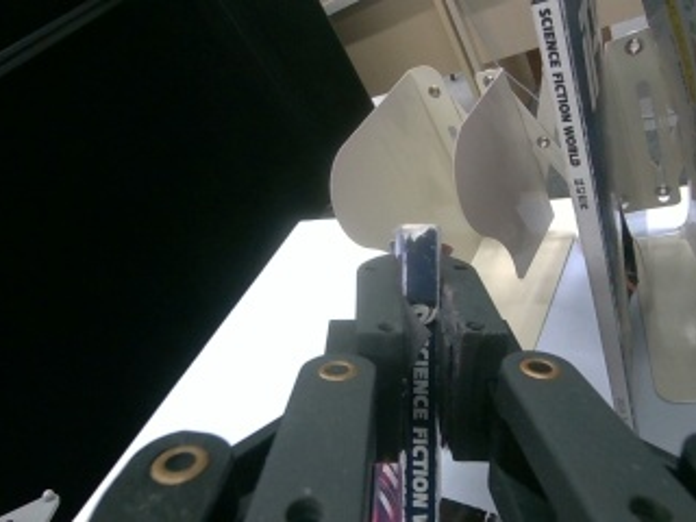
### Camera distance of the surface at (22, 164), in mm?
1105 millimetres from the camera.

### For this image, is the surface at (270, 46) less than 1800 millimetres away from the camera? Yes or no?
yes

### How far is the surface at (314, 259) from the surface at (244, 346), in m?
About 0.132 metres, straight-line.

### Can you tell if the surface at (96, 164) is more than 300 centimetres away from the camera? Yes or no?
no

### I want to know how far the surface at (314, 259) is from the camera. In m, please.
About 0.580 metres from the camera.

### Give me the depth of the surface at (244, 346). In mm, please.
Roughly 524 millimetres from the viewpoint.

